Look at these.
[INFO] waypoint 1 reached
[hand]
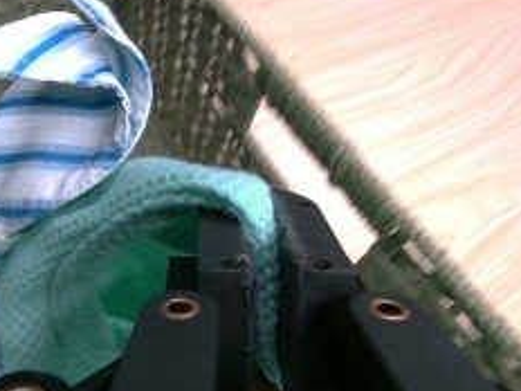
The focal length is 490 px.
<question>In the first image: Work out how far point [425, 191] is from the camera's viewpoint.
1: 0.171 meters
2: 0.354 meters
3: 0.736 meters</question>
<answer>2: 0.354 meters</answer>
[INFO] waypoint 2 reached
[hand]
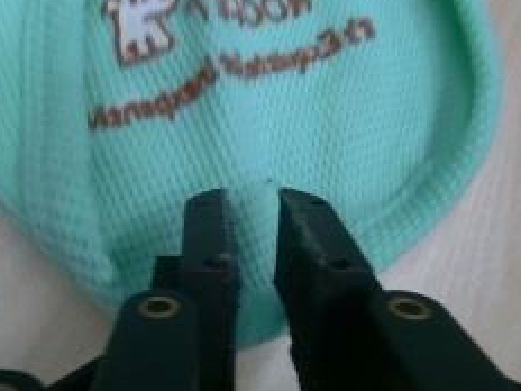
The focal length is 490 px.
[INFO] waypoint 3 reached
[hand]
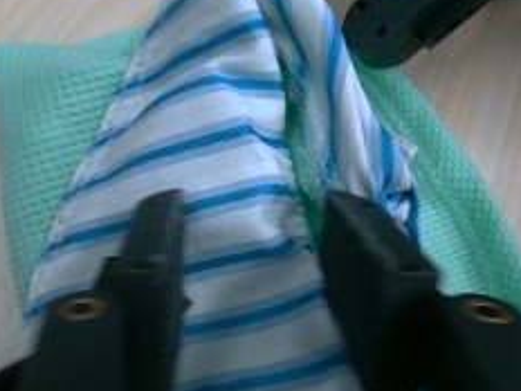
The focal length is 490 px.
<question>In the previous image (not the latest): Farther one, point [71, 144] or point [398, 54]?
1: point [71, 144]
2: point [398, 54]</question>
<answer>2: point [398, 54]</answer>
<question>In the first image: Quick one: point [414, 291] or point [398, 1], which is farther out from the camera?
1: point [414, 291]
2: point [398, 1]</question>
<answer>2: point [398, 1]</answer>
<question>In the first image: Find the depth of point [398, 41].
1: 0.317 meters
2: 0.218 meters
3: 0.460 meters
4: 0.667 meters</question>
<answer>3: 0.460 meters</answer>
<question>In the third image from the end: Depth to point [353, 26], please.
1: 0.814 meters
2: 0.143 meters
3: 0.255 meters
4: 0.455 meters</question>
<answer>4: 0.455 meters</answer>
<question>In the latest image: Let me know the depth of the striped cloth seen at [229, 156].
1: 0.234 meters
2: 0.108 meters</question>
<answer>2: 0.108 meters</answer>
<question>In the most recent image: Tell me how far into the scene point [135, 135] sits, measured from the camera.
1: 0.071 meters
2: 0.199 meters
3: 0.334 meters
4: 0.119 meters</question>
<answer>4: 0.119 meters</answer>
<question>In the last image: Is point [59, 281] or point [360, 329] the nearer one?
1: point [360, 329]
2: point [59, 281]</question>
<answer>1: point [360, 329]</answer>
